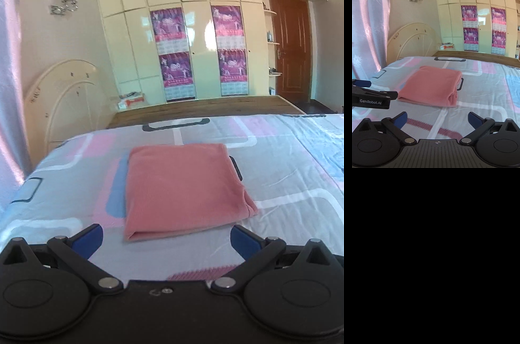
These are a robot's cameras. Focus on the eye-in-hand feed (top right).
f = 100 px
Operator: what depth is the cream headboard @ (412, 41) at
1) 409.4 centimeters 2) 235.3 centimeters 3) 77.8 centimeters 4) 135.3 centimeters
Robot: 4
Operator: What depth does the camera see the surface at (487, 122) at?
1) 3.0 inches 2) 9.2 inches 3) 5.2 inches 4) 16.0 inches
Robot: 1
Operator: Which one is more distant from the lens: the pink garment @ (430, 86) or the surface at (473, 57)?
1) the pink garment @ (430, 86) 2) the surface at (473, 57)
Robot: 2
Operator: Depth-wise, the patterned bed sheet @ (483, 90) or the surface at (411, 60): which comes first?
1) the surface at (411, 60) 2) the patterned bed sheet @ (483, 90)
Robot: 2
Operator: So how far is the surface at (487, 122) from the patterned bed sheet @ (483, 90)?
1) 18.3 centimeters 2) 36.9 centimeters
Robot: 2
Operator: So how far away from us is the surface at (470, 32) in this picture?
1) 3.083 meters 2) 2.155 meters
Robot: 2
